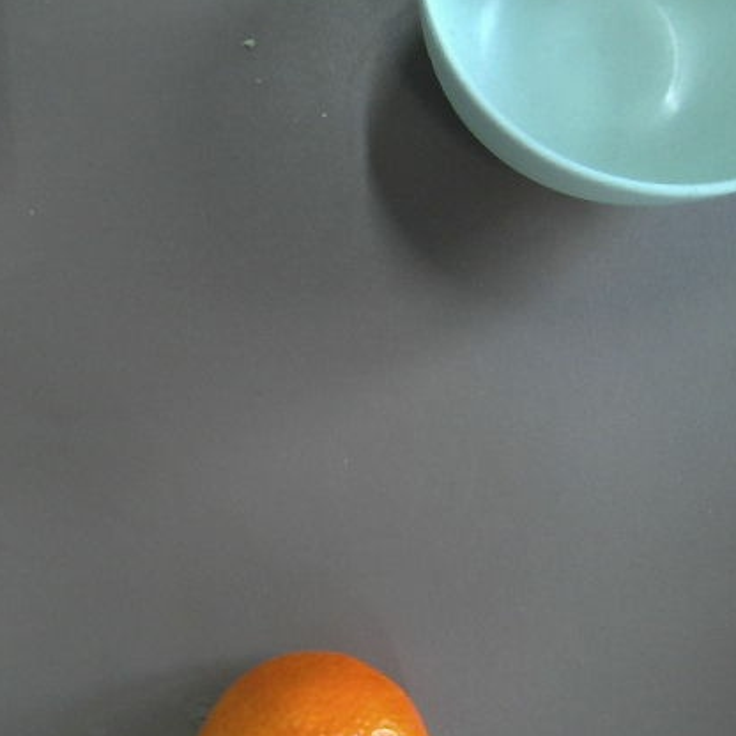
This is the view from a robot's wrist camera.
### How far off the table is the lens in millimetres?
About 265 millimetres.

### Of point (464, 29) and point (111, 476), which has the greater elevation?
Point (464, 29).

